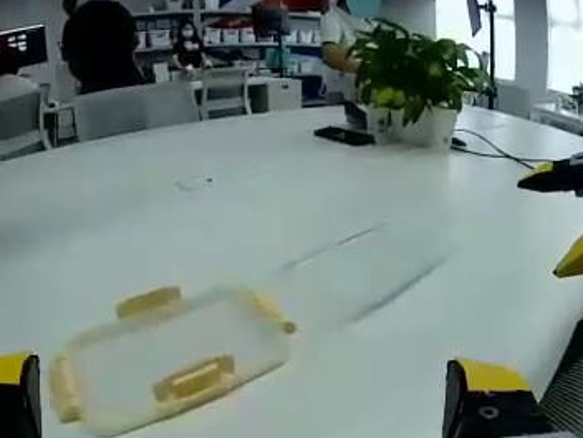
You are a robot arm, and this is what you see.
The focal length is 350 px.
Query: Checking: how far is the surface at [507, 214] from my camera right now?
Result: The surface at [507, 214] sits about 0.507m away.
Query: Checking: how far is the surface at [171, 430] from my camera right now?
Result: The surface at [171, 430] sits about 0.196m away.
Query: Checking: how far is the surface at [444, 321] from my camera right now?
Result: The surface at [444, 321] sits about 0.301m away.
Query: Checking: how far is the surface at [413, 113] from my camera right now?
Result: The surface at [413, 113] sits about 0.818m away.
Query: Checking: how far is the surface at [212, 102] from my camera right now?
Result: The surface at [212, 102] sits about 3.301m away.
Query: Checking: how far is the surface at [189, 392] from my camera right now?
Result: The surface at [189, 392] sits about 0.208m away.
